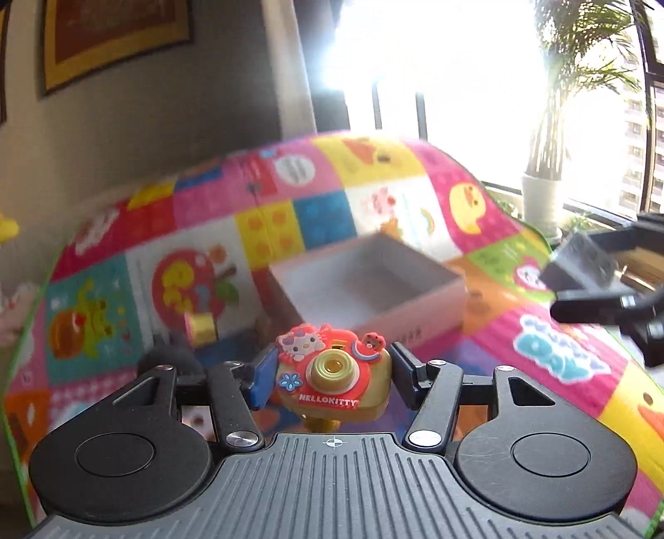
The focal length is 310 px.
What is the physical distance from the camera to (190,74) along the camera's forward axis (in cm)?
98.4

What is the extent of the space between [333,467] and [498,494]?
3.3 cm

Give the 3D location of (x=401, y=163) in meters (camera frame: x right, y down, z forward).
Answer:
(0.146, -0.230, 0.606)

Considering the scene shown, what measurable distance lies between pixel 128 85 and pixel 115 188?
0.44m

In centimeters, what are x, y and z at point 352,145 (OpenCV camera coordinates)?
(4.3, -26.7, 61.1)

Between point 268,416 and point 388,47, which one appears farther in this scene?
point 388,47

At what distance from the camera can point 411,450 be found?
60 mm

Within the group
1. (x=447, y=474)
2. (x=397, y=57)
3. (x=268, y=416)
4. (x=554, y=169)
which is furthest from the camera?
(x=397, y=57)

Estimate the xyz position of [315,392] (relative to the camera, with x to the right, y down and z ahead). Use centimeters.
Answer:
(-0.7, 4.9, 12.1)

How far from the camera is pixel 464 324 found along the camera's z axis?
37.5 cm

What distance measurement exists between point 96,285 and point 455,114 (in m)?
2.57

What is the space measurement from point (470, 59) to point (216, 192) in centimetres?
232.4

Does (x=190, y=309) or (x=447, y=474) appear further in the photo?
(x=190, y=309)

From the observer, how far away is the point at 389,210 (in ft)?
1.88

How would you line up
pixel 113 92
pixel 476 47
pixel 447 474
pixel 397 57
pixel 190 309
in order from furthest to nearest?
pixel 397 57
pixel 476 47
pixel 113 92
pixel 190 309
pixel 447 474

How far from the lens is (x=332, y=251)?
482 millimetres

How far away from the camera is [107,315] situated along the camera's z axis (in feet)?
1.32

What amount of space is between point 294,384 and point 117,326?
1.396 ft

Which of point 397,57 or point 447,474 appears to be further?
point 397,57

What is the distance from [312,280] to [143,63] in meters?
1.20

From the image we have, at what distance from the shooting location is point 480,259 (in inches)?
22.52

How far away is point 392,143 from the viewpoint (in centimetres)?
63.8

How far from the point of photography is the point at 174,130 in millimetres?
1052
